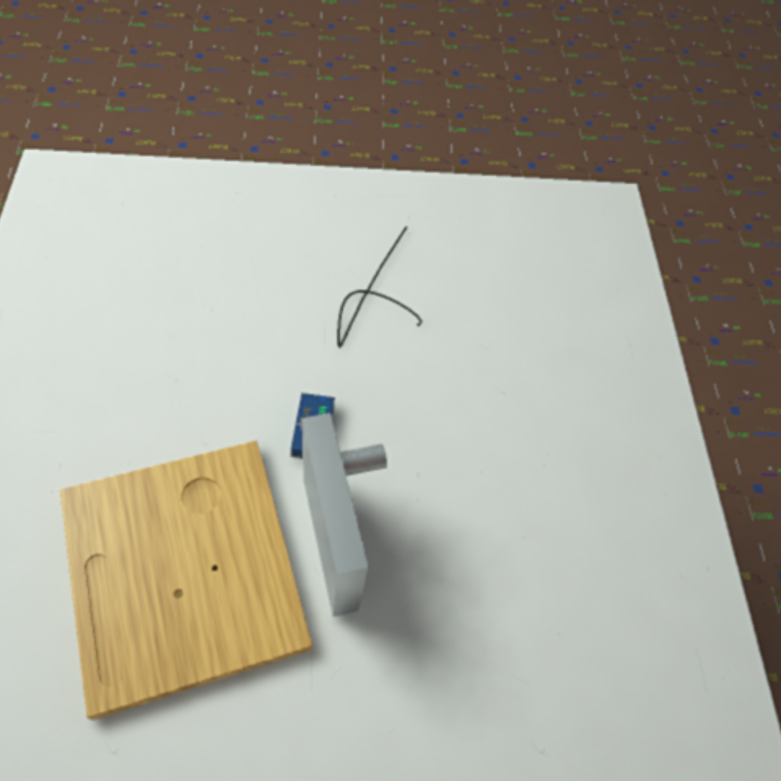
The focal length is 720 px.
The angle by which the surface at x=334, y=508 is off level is 0°.
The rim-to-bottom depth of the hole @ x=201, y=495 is 0.004 meters.
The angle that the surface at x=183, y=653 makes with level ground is 0°.
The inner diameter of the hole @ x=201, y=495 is 0.032 meters.
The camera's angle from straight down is 31°.
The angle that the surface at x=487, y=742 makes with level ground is 0°.
